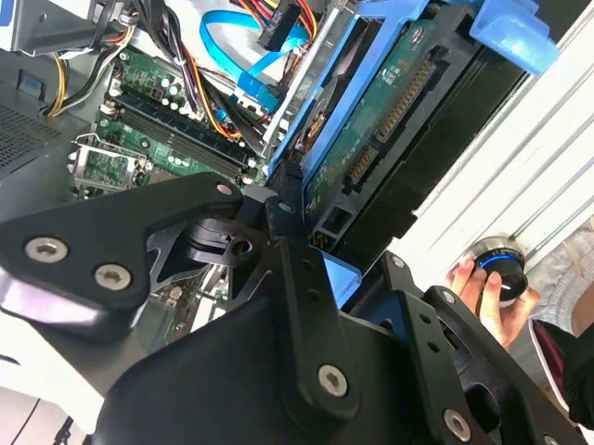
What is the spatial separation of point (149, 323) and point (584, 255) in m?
0.732

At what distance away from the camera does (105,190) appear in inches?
16.34

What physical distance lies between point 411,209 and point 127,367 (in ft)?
0.304

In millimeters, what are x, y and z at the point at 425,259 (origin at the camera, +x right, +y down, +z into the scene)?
(169, 50, 478)

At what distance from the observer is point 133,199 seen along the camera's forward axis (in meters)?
0.085

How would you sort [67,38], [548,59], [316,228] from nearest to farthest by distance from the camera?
[548,59]
[316,228]
[67,38]

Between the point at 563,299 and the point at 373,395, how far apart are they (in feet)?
2.711

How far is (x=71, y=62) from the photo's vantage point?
354mm

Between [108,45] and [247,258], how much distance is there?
0.329 metres

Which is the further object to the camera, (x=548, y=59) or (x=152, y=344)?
(x=152, y=344)

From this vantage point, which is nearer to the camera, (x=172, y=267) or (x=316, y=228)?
(x=172, y=267)

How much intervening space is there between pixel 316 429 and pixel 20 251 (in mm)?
57

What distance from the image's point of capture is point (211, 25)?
34.3 centimetres

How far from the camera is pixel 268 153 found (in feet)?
0.831

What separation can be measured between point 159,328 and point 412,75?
42.8 centimetres

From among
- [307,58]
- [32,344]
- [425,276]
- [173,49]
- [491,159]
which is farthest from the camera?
[425,276]

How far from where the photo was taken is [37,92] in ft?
1.209

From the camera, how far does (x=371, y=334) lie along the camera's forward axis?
0.287 ft

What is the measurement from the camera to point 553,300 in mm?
715

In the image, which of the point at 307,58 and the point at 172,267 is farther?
the point at 307,58

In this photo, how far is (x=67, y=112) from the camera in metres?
0.381

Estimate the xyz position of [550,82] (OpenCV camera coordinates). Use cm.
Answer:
(25.4, -13.8, 36.2)

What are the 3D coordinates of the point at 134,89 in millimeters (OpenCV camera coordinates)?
(-157, -129, 357)
